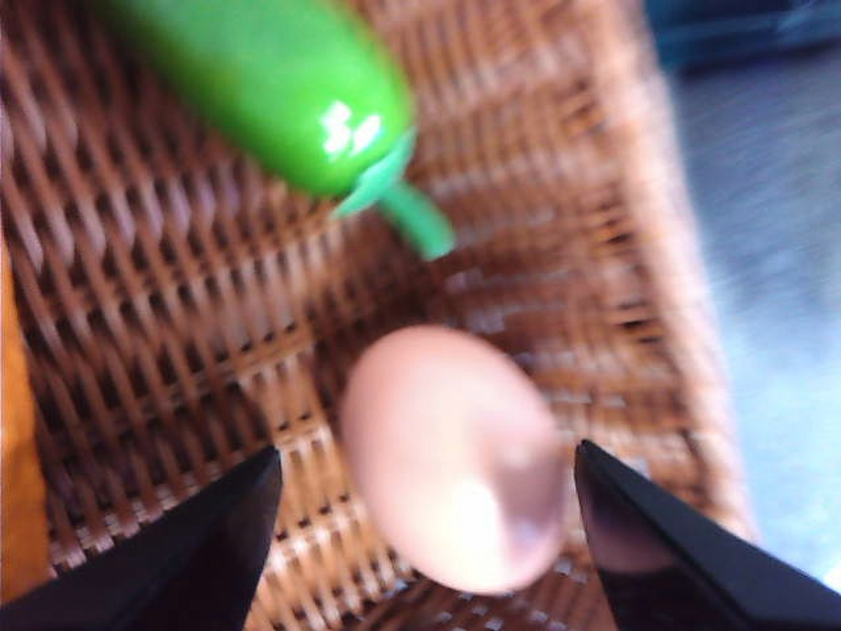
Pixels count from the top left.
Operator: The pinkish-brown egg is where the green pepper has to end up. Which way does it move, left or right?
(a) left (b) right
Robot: b
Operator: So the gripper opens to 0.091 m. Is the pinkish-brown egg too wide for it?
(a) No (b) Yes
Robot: a
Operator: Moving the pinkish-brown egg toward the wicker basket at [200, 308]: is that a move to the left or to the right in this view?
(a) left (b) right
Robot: a
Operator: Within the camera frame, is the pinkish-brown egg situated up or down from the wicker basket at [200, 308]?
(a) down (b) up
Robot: a
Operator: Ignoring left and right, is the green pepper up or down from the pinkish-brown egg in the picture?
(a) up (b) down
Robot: a
